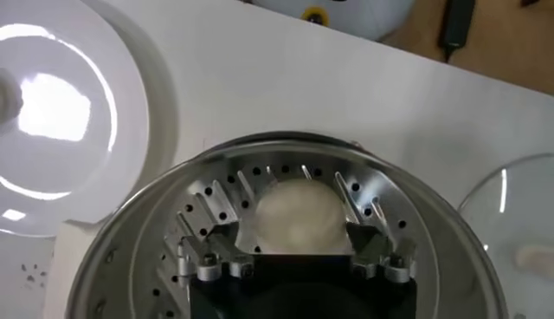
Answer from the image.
the baozi at pixel (x=299, y=217) distance to camera = 0.230 m
the baozi at pixel (x=299, y=217) to the spot at (x=269, y=29) straight line = 0.256 m
foreground pick, the spot at (x=325, y=140) vs the spot at (x=213, y=278) = the spot at (x=213, y=278)
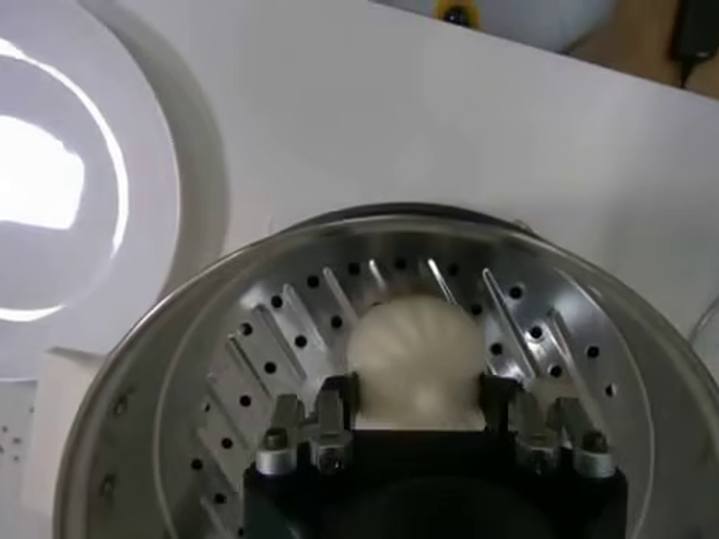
the spot at (x=125, y=460) distance to camera = 0.254 m
the spot at (x=293, y=128) to the spot at (x=192, y=413) straight line = 0.228 m
foreground pick, the spot at (x=558, y=167) vs the bun at pixel (x=419, y=353) = the bun at pixel (x=419, y=353)
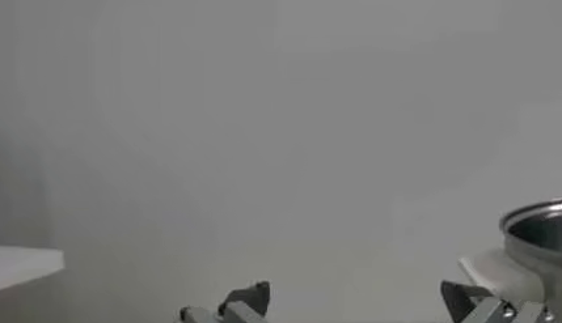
the spot at (x=53, y=147) distance to camera = 0.756 m
the spot at (x=222, y=245) to the spot at (x=215, y=270) straight line = 0.044 m
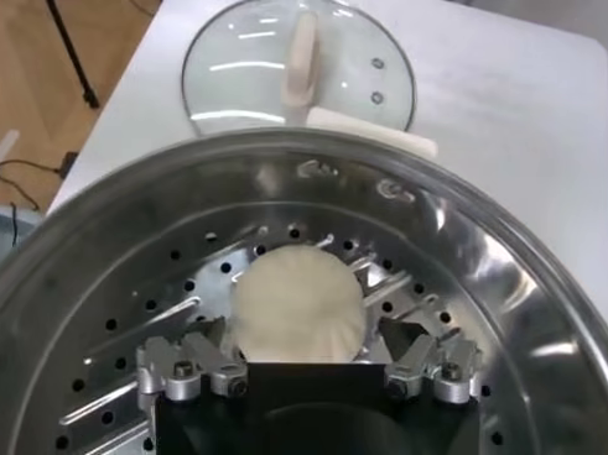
the baozi at pixel (x=296, y=306) distance to camera = 0.202 m
the baozi at pixel (x=296, y=306) to the spot at (x=46, y=156) straight line = 1.369 m
